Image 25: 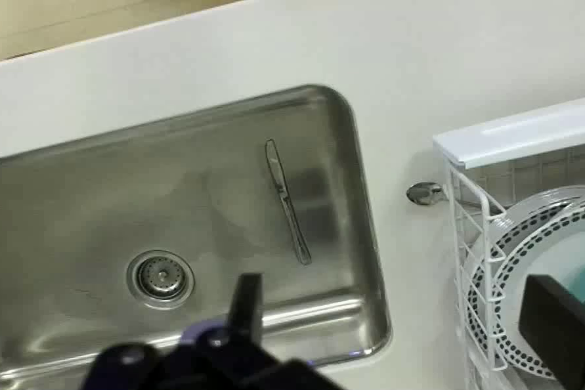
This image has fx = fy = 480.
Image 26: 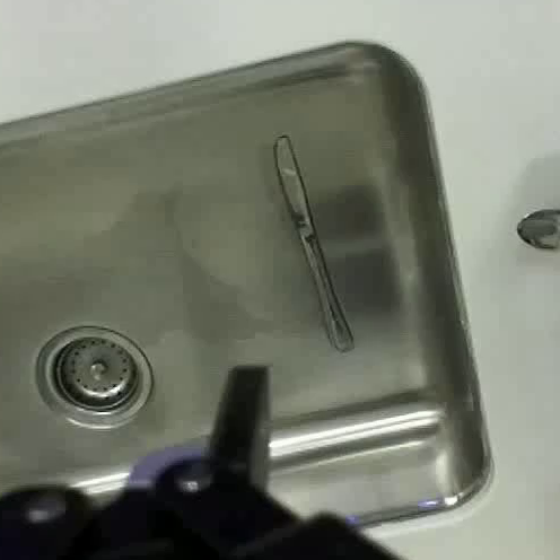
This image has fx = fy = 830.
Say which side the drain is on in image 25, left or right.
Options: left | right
left
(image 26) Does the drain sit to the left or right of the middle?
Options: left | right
left
